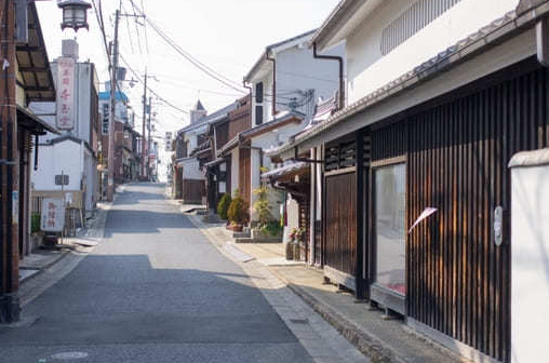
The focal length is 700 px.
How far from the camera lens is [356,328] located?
9.94m

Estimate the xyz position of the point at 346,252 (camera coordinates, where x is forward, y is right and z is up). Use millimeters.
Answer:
(13754, 1408, -1386)

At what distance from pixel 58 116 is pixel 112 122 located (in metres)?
15.1

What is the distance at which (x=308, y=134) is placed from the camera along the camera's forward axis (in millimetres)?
14561

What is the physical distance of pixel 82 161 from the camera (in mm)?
37131

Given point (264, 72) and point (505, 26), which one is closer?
point (505, 26)

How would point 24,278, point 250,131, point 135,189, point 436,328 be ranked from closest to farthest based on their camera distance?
point 436,328, point 24,278, point 250,131, point 135,189

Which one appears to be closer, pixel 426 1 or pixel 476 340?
pixel 476 340

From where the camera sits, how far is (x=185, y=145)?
218 feet

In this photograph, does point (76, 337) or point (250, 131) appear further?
point (250, 131)

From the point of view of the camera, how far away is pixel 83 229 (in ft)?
106

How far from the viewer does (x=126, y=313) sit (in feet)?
39.7

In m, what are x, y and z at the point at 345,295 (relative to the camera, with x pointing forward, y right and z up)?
(13.54, 1.36, -2.20)

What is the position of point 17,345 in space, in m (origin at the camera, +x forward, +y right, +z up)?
(9.53, -3.48, -2.22)

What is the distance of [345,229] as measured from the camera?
1396 cm

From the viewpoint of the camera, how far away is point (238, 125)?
40.2m

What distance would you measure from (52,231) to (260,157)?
37.5 ft

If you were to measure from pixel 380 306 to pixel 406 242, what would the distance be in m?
1.95

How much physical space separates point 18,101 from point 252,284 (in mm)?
9523

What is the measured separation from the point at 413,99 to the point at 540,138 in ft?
8.22

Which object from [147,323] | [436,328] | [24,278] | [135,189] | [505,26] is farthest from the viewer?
[135,189]

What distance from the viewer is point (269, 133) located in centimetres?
3173

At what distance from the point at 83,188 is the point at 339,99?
868 inches
